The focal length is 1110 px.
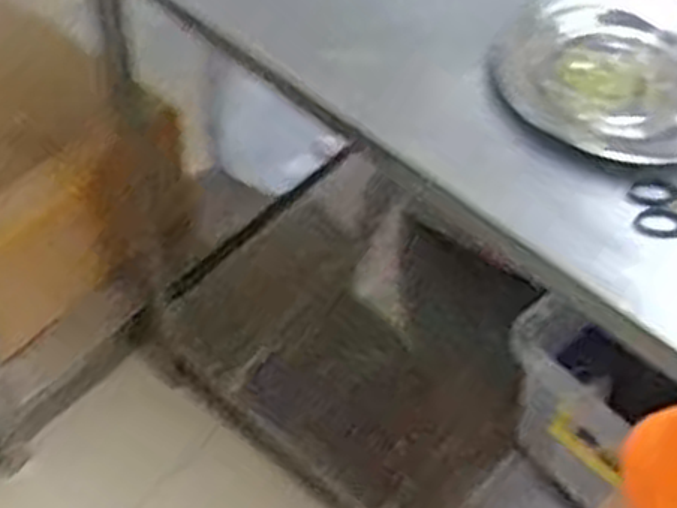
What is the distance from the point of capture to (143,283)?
1.591m

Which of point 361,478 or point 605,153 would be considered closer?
point 605,153

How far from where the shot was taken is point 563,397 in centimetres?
135.3

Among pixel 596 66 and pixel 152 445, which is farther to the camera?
pixel 152 445

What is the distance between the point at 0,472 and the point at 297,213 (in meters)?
0.594

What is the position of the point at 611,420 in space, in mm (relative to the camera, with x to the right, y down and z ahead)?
(312, 189, 1289)

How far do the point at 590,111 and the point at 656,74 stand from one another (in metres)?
0.083

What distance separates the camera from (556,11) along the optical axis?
1.058m

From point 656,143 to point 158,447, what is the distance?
3.042ft

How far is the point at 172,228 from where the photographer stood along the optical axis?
1590 millimetres

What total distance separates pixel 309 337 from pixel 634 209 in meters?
0.870

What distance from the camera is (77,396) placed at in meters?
1.594

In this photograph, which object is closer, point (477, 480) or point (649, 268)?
point (649, 268)

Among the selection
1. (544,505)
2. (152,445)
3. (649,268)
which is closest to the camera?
(649,268)

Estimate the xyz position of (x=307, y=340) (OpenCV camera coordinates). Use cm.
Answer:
(-4.8, 13.5, 173.6)

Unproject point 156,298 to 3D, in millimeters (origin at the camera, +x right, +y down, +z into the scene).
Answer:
(-265, 65, 1603)

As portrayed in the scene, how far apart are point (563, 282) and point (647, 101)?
0.221 meters

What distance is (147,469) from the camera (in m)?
1.614

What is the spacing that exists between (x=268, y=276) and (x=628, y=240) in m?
0.865

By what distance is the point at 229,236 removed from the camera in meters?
1.712

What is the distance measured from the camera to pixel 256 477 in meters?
1.613

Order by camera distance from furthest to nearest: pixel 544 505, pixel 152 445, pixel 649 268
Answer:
pixel 152 445
pixel 544 505
pixel 649 268

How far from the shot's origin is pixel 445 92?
0.952m
